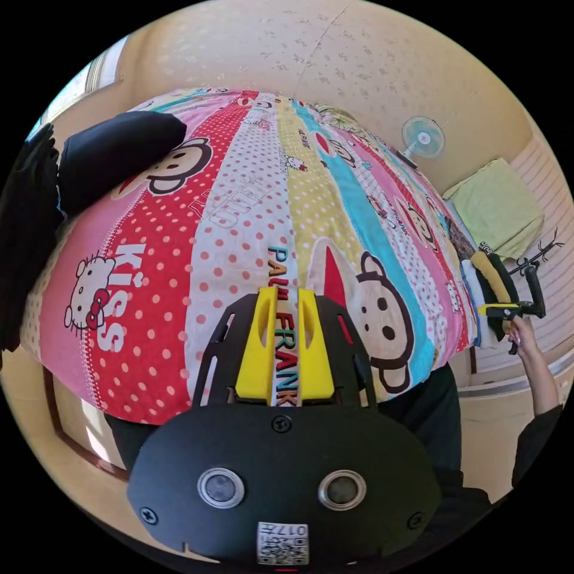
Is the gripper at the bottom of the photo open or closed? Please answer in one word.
Closed
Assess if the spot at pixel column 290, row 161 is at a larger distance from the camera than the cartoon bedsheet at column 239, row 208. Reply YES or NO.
YES.
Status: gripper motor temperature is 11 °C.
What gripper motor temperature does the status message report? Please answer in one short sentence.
The reported gripper motor temperature is 11 °C.
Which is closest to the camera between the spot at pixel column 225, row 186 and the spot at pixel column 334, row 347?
The spot at pixel column 334, row 347.
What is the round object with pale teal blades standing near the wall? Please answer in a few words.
An electric fan
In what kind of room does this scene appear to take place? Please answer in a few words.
A bedroom
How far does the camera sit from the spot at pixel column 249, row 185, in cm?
21.3 cm.
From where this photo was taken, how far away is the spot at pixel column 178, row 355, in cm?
11.5 cm.
